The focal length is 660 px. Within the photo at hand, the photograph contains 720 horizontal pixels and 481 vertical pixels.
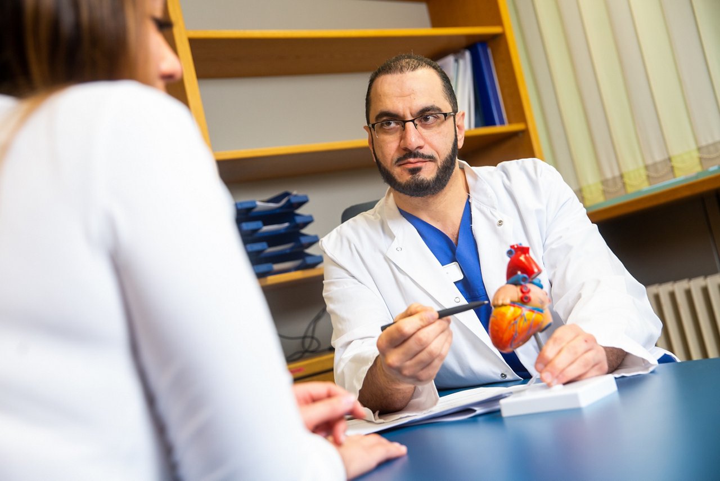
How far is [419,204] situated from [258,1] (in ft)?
4.73

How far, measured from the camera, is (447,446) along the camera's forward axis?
0.88 metres

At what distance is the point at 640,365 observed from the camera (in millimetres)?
1169

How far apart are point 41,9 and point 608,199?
2667 mm

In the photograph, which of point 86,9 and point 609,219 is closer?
point 86,9

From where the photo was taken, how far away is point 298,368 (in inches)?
90.7

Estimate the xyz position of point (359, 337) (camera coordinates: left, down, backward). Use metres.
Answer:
(0.00, 0.22, -1.54)

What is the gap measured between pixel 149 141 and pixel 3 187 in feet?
0.33

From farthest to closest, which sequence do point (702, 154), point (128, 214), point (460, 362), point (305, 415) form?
1. point (702, 154)
2. point (460, 362)
3. point (305, 415)
4. point (128, 214)

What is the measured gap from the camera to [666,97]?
2605mm

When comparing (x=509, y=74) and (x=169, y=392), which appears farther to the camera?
(x=509, y=74)

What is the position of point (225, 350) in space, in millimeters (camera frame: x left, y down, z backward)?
(85, 70, -423)

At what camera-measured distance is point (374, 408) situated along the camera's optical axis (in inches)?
51.6

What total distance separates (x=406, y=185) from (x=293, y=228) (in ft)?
2.24

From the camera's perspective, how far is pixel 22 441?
42 centimetres

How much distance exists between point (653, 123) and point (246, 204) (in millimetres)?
1645

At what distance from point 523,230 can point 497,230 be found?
0.07 m

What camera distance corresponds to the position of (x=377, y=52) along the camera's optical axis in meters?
2.82

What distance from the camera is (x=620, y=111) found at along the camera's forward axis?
277 centimetres

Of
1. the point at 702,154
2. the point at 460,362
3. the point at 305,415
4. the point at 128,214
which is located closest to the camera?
the point at 128,214

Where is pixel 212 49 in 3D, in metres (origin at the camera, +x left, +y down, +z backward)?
(0.55, -0.70, -2.45)

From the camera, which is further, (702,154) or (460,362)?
(702,154)

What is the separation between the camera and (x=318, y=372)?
92.8 inches
